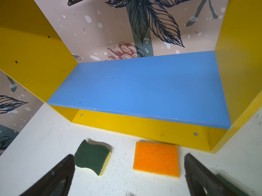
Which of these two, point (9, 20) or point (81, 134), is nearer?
point (9, 20)

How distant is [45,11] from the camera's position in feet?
1.799

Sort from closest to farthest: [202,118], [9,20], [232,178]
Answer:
[202,118] < [232,178] < [9,20]

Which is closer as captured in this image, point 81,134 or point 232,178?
point 232,178

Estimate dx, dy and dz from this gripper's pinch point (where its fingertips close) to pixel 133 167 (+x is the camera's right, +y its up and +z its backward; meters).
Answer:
(0.009, -0.124, -0.202)

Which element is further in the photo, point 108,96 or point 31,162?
point 31,162

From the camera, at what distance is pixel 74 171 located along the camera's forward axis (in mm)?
96

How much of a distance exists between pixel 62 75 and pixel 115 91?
0.255 meters

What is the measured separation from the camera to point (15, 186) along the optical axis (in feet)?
1.232

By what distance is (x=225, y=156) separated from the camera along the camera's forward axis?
0.273 metres

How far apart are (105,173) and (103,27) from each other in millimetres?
577

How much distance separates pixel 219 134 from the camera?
0.231m

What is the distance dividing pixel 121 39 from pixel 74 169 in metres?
0.574

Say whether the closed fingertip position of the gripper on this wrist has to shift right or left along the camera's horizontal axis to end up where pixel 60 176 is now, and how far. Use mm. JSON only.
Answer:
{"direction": "left", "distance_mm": 48}

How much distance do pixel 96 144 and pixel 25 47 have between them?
0.350 metres

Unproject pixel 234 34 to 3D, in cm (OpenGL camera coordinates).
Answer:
(17.2, 9.7, -18.4)

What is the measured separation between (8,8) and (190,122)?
1.640 feet

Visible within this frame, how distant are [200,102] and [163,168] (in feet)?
0.571

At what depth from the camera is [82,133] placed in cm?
43.0

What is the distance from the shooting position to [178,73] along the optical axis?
27.8 cm

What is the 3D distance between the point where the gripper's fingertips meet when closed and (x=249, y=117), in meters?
0.175

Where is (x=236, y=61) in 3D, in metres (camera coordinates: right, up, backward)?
(0.164, 0.053, -0.174)

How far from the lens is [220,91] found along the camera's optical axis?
0.720 feet

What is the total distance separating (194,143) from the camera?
0.973 feet

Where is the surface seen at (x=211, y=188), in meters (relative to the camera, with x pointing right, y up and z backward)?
(0.047, -0.050, -0.066)

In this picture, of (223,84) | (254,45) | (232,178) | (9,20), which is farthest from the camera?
(9,20)

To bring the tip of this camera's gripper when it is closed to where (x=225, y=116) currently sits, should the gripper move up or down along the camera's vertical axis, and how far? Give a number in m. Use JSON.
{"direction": "up", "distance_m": 0.020}
